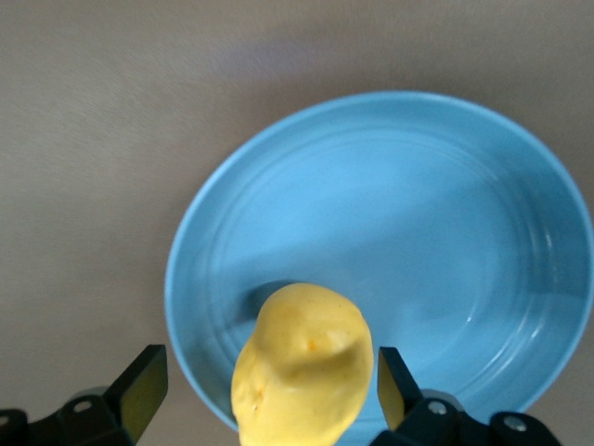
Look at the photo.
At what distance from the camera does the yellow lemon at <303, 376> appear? It's 5.9 in away.
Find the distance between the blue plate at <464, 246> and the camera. Roughly 7.2 in from the viewpoint.
